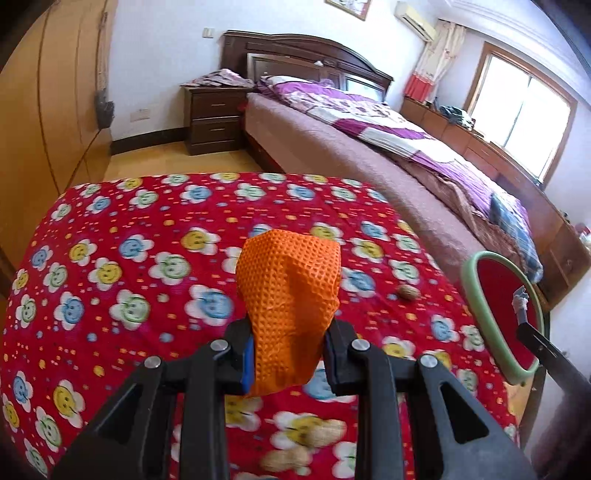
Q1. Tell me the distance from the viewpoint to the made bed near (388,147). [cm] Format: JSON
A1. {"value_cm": 87.8}

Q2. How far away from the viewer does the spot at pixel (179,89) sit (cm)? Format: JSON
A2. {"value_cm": 128.3}

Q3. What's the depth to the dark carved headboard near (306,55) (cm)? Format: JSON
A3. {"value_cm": 152.6}

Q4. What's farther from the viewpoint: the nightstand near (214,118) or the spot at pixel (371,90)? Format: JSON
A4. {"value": "spot at pixel (371,90)"}

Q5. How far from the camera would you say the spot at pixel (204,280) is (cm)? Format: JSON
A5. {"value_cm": 19.1}

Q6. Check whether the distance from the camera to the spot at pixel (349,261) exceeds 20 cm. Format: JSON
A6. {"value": true}

